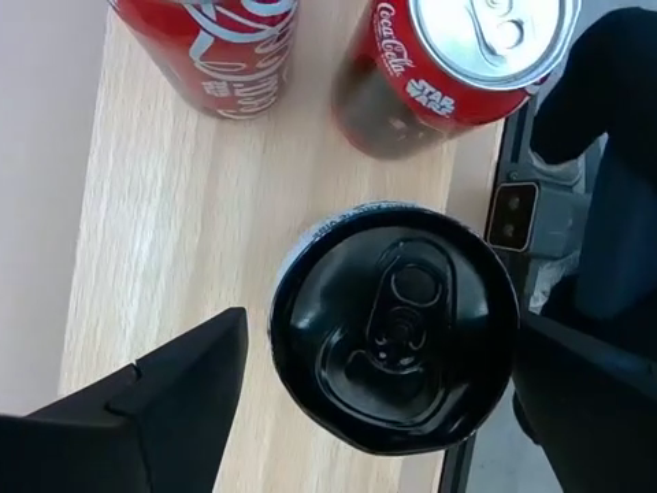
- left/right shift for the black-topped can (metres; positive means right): 0.002
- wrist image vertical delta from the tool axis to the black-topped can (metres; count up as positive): 0.008
